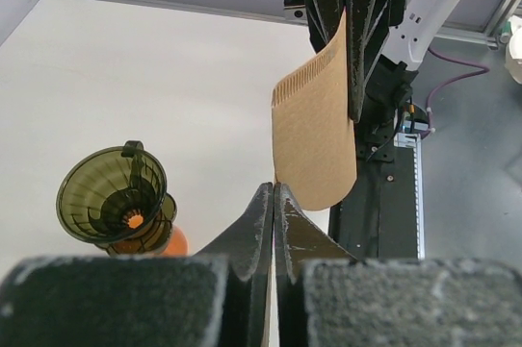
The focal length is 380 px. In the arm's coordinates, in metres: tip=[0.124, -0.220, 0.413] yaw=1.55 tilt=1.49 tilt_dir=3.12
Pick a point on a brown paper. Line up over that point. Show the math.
Brown paper: pixel (315, 160)
Where the gripper would land: (271, 339)
Offset right in the picture: about 0.019 m
Offset up in the picture: about 0.020 m
Picture right, in the arm's axes = (cos(yaw), sin(yaw)) = (cos(1.55), sin(1.55)) = (0.021, 1.000)
Picture up, in the arm's axes = (-sin(yaw), cos(yaw)) = (-1.000, 0.021)
Move = offset right * picture right + offset up * picture up = 0.019 * (0.021, 1.000) + 0.020 * (-1.000, 0.021) = (-0.020, 0.019) m
New position = tip + move = (0.124, -0.220) + (-0.020, 0.019) = (0.104, -0.201) m
Distance to move = sqrt((-0.020)^2 + 0.019^2) = 0.028 m
Lined up before moving (within 0.02 m)? 0.028 >= 0.02, so no
